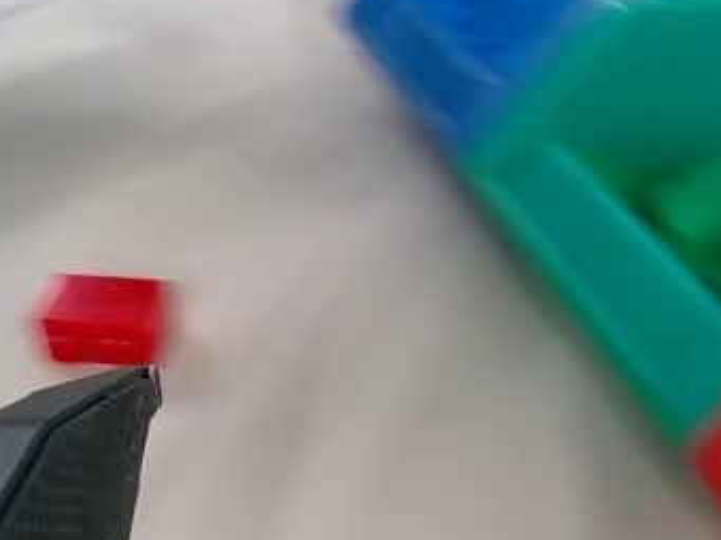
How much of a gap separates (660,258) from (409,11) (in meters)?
0.147

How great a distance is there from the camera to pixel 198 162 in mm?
310

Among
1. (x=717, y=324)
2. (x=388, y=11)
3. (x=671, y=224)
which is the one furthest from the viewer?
(x=388, y=11)

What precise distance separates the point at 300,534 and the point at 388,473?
2.8 centimetres

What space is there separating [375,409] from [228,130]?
14.4cm

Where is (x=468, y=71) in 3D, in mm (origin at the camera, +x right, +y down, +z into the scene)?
(34, -62, 266)

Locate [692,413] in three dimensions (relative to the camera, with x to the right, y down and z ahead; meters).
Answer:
(0.073, 0.031, 0.179)

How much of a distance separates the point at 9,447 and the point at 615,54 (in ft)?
0.704

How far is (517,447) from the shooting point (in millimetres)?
218

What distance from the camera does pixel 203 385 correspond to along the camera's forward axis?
23.2 centimetres

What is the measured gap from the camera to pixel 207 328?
0.809ft

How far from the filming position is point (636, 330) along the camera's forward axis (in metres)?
0.197

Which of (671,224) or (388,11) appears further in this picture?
(388,11)

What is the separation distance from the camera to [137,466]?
9.5 centimetres

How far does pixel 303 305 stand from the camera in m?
0.258

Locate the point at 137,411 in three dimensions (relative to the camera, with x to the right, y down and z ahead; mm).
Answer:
(-25, 16, 96)

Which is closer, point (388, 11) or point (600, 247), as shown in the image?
point (600, 247)

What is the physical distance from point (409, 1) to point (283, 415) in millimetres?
161

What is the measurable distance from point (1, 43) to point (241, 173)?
144 mm

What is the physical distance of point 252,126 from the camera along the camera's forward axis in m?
0.331

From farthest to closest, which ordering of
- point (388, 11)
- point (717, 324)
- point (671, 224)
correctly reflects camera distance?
point (388, 11) → point (671, 224) → point (717, 324)

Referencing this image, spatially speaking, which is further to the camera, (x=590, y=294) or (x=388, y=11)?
(x=388, y=11)

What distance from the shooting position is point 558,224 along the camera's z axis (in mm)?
226
